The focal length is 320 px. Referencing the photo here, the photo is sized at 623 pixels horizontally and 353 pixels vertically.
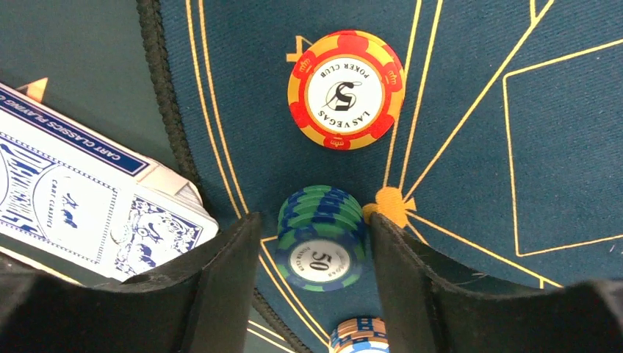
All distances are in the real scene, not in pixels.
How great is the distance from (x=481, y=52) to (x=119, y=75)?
141 millimetres

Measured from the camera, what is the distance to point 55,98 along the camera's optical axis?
0.136 metres

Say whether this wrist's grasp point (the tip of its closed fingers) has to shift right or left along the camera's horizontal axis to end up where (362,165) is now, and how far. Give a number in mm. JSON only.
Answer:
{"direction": "right", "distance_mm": 21}

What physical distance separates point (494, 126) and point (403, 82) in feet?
0.149

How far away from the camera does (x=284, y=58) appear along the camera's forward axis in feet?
0.394

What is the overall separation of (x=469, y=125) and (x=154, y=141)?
13.4 cm

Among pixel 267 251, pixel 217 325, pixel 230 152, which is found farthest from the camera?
pixel 267 251

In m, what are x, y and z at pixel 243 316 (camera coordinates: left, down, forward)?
(0.027, 0.049, 0.114)

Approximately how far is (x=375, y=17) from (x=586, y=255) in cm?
14.8

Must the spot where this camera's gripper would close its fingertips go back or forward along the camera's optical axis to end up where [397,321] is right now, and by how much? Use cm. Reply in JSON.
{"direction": "back", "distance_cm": 4.5}

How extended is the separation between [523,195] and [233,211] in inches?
5.19

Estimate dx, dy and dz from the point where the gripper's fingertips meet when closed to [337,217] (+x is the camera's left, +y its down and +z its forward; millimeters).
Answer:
(-10, -11, -18)

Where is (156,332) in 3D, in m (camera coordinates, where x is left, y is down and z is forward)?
(0.028, 0.026, 0.055)

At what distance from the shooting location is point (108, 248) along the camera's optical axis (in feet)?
0.489

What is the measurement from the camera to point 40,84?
134mm

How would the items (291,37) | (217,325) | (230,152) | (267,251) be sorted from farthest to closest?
(267,251) → (230,152) → (291,37) → (217,325)

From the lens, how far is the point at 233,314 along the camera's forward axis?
10.0 centimetres

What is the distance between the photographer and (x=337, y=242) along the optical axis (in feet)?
0.420

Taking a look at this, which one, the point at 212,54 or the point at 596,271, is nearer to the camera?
the point at 212,54

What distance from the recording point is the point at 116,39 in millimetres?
123

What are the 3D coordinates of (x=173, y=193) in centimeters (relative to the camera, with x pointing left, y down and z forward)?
(6.1, 0.5, 13.5)

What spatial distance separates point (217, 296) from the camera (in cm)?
8.4

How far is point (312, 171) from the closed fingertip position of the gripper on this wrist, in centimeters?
3.1

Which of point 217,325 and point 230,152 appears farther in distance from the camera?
point 230,152

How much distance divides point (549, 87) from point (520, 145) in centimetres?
2.4

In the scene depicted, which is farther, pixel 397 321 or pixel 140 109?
pixel 140 109

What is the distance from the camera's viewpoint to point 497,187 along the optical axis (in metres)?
0.138
